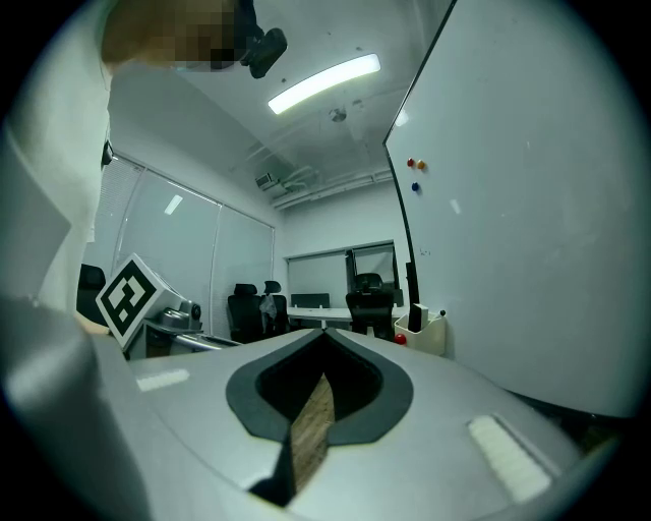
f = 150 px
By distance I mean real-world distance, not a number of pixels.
What's the distance between pixel [298, 224] and pixel [242, 137]?
Answer: 198 cm
Nearer to camera: pixel [369, 243], or pixel [298, 224]?
Answer: pixel [369, 243]
please estimate depth for pixel [242, 137]
Answer: 218 cm
Is the separation between pixel [276, 311] and the camera under 110 cm? True or false?
Answer: false
